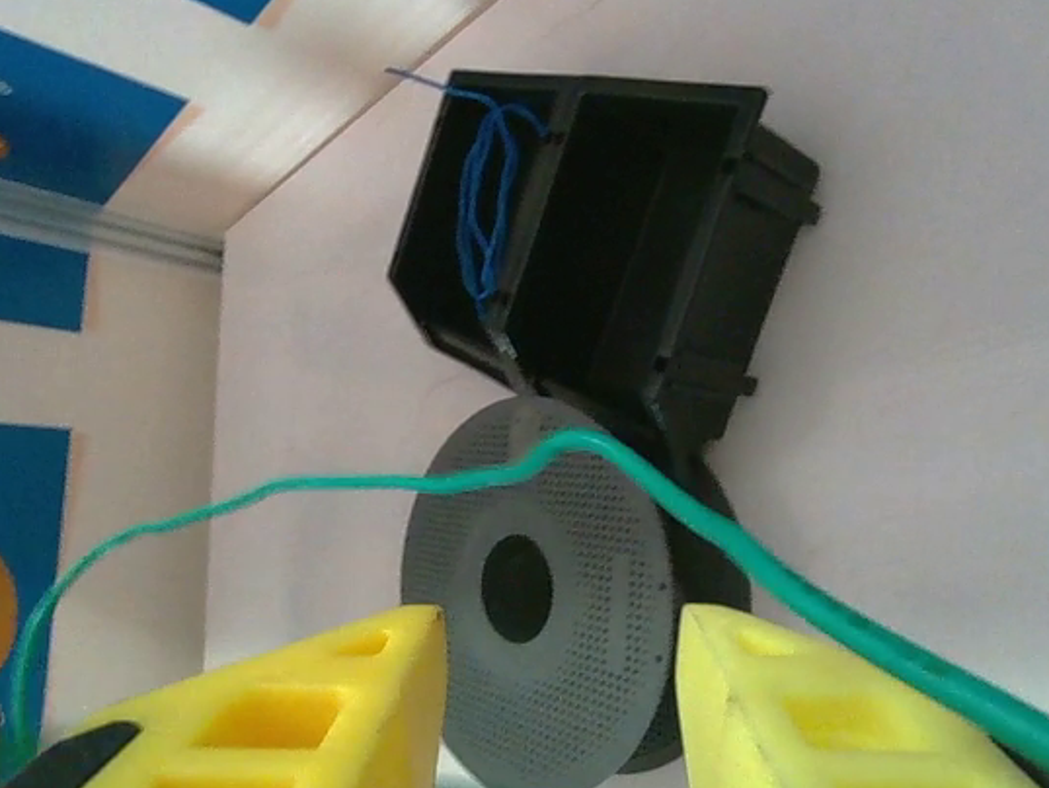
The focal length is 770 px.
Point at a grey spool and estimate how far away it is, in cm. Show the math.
Pixel: (583, 607)
Opposite edges: (511, 486), (596, 783)
Size in pixels = sqrt((596 - 511)^2 + (783 - 486)^2) = 309 px
Physical size ≈ 14.5 cm
Depth = focal length * physical size / size in pixels = 770 * 14.5 / 309 = 36.1 cm
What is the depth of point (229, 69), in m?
0.666
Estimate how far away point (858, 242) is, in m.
0.359
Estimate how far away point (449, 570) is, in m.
0.433
